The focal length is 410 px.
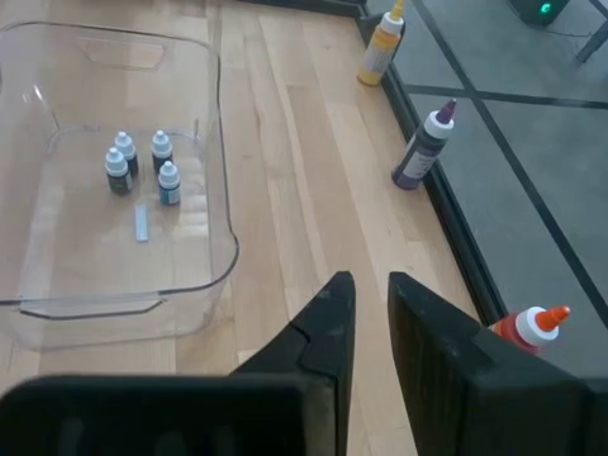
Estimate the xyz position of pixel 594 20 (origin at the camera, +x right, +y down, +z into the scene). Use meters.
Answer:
(2.317, -1.649, 3.119)

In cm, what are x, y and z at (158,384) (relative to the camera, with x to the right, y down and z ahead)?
(-1.2, 1.3, 3.4)

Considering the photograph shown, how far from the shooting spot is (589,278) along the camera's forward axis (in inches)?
64.67

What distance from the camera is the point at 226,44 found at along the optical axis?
557mm

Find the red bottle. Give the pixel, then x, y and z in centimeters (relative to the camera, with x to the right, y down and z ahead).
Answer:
(527, 326), at (17.0, 7.5, 30.3)

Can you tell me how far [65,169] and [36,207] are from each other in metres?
0.048

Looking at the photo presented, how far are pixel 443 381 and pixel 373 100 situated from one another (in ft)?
1.776

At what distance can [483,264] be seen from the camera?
42.3 centimetres

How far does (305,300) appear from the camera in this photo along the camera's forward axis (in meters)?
0.379

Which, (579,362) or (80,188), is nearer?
(80,188)

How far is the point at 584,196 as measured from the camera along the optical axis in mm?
1926

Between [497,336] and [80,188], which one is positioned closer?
[497,336]

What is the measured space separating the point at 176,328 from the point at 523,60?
115.62 inches

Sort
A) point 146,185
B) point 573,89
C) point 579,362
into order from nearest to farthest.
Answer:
1. point 146,185
2. point 579,362
3. point 573,89

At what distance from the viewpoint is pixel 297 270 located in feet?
1.292

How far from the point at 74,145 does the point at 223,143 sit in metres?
0.147

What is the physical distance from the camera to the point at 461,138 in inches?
76.66

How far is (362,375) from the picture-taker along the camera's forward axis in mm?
352
